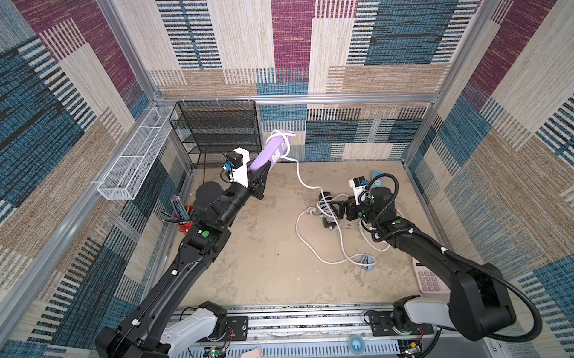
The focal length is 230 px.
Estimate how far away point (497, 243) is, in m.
0.728
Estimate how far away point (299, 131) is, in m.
1.119
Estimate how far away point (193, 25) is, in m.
0.751
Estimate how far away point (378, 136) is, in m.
1.152
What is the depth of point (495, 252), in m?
0.735
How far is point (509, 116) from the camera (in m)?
0.674
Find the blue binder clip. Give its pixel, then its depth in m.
(366, 261), 0.870 m
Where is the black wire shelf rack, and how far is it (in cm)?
(204, 127), 108.4 cm
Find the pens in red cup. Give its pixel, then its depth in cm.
(181, 212), 91.4 cm
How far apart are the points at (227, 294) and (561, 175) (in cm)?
101.9
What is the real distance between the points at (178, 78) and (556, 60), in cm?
114.7
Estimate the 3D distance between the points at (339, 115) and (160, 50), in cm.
75.1
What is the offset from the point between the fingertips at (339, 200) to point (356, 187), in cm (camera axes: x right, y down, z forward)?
3.6, -5.0, -9.8
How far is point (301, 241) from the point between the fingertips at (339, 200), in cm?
23.2
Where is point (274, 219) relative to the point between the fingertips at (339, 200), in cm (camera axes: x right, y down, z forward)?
-25.7, 9.7, 15.7
